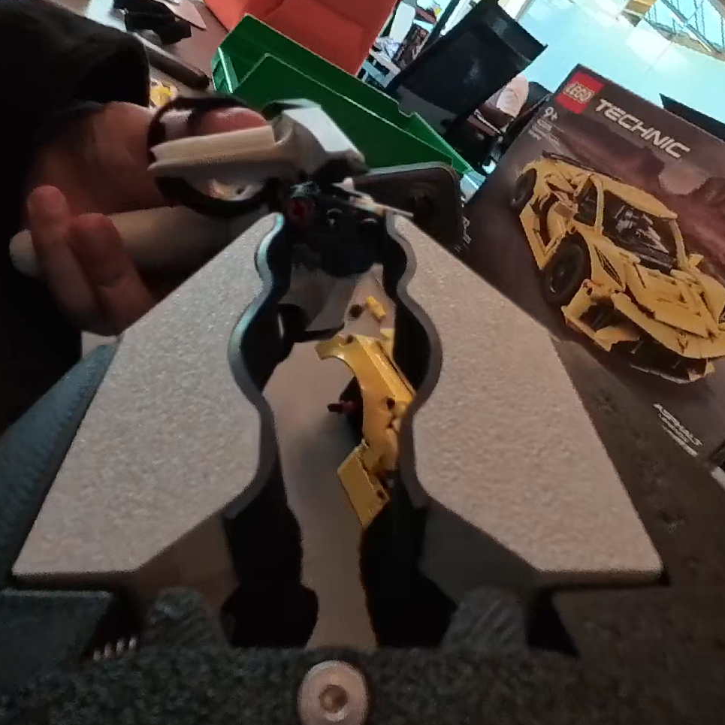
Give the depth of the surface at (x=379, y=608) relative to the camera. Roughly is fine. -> Approximately 26 centimetres.
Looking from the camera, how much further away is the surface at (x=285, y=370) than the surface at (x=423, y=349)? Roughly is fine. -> Roughly 26 centimetres farther from the camera.
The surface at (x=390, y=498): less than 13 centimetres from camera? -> no
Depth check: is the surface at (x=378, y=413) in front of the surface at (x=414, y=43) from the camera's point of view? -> yes
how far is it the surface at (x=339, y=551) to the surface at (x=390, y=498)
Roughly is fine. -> Best guess: 3 centimetres.
